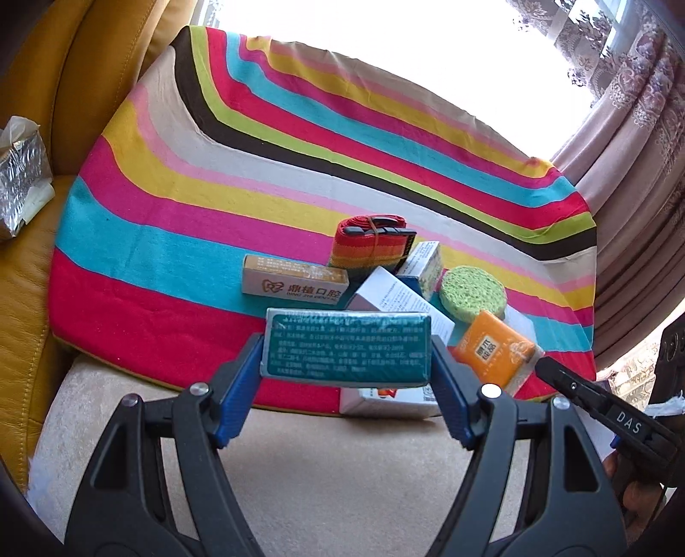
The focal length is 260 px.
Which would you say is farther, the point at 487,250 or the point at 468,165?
the point at 468,165

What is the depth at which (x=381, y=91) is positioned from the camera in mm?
483

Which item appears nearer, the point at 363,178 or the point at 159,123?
the point at 159,123

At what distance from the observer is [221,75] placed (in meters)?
0.306

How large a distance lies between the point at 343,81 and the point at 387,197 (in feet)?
1.021

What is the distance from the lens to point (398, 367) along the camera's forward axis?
9.4 centimetres

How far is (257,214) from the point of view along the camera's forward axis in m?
0.256

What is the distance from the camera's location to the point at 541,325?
0.328 metres

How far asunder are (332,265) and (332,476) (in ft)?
0.515

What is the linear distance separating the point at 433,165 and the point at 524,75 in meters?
0.407

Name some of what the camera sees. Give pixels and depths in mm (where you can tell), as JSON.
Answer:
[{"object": "teal box", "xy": [346, 349], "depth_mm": 98}, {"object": "beige dental box", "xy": [293, 282], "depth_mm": 192}, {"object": "striped cloth", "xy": [171, 239], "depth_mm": 199}, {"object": "foil-wrapped pack", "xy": [19, 180]}, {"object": "yellow leather seat", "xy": [38, 300]}]

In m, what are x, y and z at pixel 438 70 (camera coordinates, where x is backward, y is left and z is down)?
(-0.474, -0.221, -0.474)

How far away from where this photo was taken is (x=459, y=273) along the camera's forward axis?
28.2cm

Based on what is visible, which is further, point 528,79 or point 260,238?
point 528,79

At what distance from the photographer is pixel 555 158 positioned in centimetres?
54.8

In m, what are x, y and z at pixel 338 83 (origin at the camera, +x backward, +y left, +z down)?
(-0.456, 0.016, -0.387)

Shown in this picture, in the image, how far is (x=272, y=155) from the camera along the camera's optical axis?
0.337 m

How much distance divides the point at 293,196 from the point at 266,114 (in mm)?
209
